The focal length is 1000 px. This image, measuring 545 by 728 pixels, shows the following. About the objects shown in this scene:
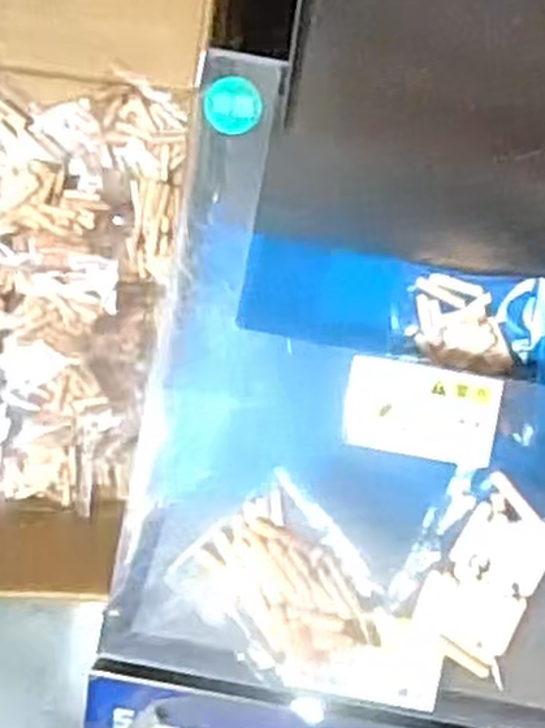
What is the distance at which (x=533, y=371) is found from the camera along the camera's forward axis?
555 mm

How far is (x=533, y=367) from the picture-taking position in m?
0.56

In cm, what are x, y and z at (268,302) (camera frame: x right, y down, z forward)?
(-0.2, -3.4, 56.4)

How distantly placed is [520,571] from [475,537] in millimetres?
25

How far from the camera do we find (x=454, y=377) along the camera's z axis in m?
0.45

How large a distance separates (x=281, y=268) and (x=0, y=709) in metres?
0.52

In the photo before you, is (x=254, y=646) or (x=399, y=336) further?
(x=399, y=336)

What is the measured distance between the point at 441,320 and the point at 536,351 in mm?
56

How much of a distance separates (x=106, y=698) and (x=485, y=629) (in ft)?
0.59

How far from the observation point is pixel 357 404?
454 millimetres

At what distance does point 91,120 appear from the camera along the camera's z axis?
2.650ft

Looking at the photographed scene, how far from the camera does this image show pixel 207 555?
462mm

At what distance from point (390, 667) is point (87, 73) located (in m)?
0.55

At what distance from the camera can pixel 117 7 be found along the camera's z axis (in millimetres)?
799

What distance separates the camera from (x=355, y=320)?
0.56 metres

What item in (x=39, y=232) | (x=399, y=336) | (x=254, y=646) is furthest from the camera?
(x=39, y=232)

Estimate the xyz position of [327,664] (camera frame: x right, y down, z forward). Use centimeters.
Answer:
(2.6, 14.1, 46.4)

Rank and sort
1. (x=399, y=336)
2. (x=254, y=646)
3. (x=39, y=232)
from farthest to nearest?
(x=39, y=232) → (x=399, y=336) → (x=254, y=646)

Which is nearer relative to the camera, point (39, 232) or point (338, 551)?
point (338, 551)

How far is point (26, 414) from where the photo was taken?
0.79 meters

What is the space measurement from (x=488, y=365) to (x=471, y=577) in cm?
14.5

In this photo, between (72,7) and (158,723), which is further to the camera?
(72,7)

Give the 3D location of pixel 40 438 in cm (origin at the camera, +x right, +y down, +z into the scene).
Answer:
(-17.9, 5.8, 78.4)
